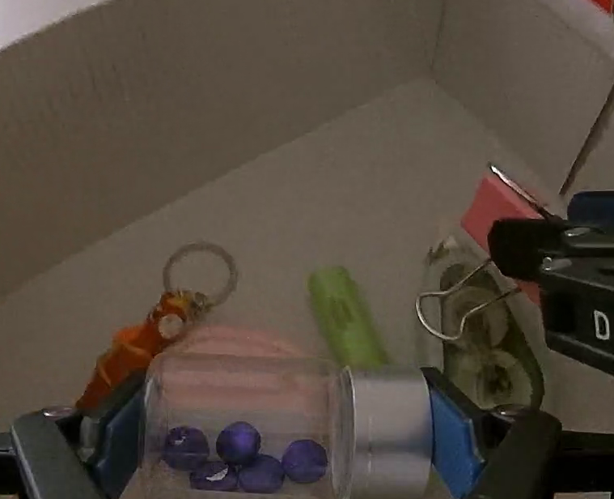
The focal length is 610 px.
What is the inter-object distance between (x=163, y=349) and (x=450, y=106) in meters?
0.187

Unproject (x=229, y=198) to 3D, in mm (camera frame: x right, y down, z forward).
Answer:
(-33, -22, 259)

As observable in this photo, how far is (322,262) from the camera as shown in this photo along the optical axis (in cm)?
24.4

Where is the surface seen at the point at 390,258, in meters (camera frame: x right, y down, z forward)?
(0.034, 0.003, 0.247)

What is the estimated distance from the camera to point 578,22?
0.206m

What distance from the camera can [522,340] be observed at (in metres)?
0.212

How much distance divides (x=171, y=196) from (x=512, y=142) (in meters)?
0.161

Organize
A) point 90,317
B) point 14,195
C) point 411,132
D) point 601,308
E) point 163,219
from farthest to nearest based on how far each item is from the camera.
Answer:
point 411,132
point 163,219
point 90,317
point 14,195
point 601,308

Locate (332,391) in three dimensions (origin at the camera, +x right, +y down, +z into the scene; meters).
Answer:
(0.006, 0.031, 0.129)

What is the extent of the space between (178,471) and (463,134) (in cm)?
21.9

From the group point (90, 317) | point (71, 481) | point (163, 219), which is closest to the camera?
point (71, 481)

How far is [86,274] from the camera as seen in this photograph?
23.6 centimetres

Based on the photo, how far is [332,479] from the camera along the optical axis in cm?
12.6

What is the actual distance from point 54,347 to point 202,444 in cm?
12.2

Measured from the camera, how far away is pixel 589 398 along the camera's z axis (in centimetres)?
21.4

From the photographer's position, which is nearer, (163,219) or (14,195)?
(14,195)

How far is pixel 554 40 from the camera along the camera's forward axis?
22.2 cm

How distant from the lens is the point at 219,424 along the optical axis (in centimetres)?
12.4

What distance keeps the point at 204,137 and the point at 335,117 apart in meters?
0.073

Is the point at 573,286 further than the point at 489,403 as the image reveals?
No

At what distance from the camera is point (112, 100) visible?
20.0cm

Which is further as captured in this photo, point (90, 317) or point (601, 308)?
point (90, 317)

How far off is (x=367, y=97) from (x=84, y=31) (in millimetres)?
154
